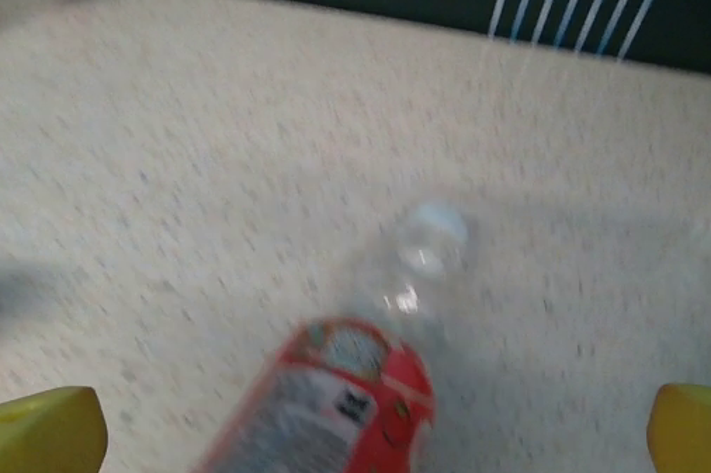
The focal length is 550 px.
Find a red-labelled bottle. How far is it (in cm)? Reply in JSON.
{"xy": [316, 449], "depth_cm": 15.5}
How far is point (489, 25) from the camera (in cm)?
45.0
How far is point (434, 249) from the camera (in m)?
0.287
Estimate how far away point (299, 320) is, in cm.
24.8
